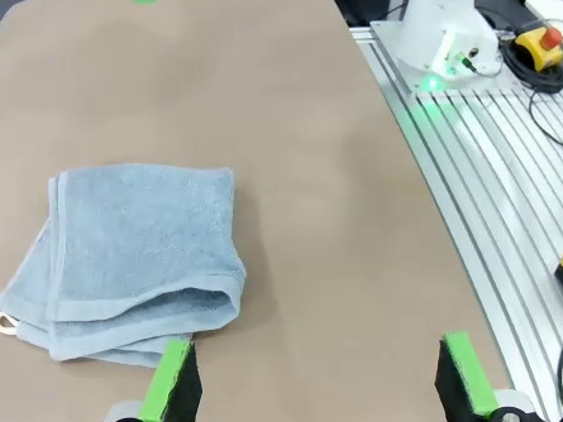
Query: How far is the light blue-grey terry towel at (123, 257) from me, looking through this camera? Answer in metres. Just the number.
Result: 0.389
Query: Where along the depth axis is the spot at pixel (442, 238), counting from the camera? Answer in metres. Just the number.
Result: 0.403
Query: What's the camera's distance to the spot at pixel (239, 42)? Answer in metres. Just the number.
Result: 0.599
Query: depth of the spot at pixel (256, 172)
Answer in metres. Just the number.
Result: 0.450
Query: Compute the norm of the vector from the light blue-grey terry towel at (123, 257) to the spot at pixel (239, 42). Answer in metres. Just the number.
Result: 0.351
